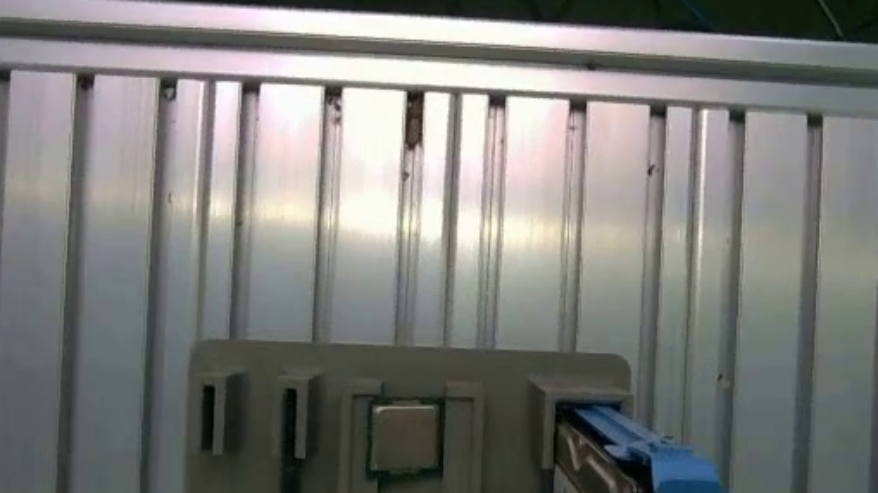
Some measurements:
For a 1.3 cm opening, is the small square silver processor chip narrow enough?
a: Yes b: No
b
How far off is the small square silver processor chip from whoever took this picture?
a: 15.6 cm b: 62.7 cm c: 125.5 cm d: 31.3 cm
d
